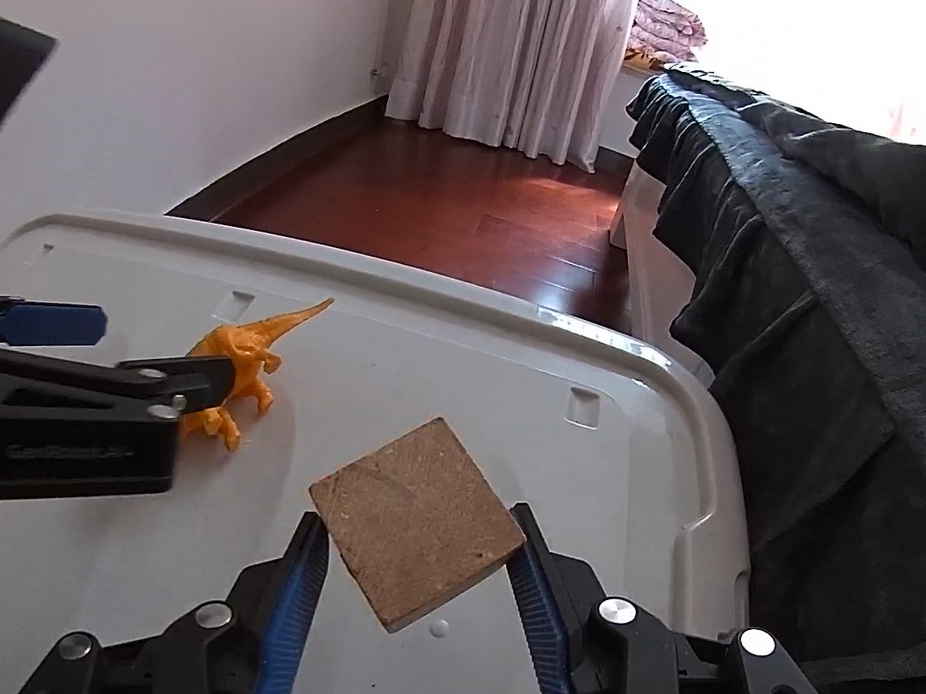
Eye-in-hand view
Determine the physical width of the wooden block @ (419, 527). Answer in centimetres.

Probably around 3.4 centimetres.

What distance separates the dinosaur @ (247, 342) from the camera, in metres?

The depth is 0.223 metres.

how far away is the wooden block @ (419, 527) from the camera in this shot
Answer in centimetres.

Somewhere near 9.7 centimetres.

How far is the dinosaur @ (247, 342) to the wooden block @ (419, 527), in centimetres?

About 16.1 centimetres.

